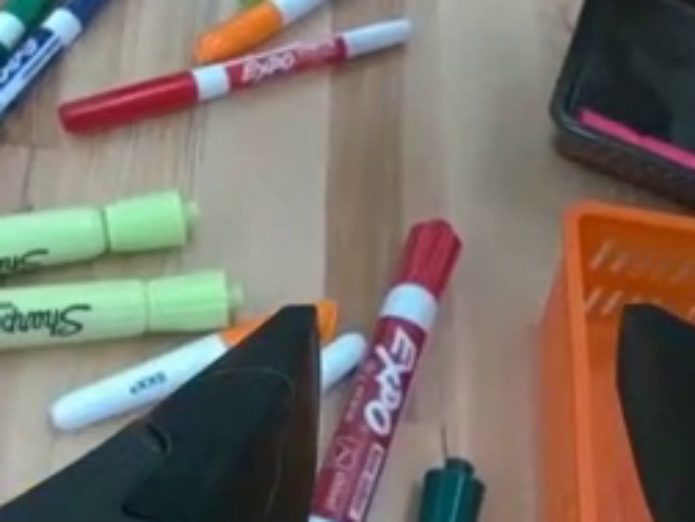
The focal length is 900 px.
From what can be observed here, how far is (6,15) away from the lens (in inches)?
12.04

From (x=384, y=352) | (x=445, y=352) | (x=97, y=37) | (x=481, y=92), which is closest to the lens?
(x=384, y=352)

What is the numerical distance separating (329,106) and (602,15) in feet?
0.40

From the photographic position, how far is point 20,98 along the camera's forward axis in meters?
0.30

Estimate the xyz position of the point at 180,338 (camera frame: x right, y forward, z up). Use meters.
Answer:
(-0.050, 0.278, -0.023)

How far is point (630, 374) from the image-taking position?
10.1 centimetres

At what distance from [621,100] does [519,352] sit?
119mm

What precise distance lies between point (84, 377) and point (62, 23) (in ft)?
0.41

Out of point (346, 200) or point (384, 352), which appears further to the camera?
point (346, 200)

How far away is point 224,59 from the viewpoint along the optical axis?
32.5 cm

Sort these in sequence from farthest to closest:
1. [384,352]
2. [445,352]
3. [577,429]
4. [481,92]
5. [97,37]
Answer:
[481,92] → [97,37] → [445,352] → [384,352] → [577,429]

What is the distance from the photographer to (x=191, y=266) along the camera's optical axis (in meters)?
0.29

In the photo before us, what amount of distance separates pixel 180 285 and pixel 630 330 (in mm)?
187

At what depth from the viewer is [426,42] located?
350mm

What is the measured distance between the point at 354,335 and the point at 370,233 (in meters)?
0.04

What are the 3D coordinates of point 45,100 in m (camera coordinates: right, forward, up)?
(-0.103, 0.306, 0.055)

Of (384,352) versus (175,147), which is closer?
(384,352)

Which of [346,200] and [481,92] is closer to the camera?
[346,200]

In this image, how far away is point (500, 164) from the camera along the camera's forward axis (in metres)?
0.33

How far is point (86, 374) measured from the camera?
26.8 centimetres

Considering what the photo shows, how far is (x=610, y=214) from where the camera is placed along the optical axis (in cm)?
25.8

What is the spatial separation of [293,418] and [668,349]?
0.126ft

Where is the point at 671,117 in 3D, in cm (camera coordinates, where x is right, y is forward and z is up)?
(13.0, 35.1, 5.8)
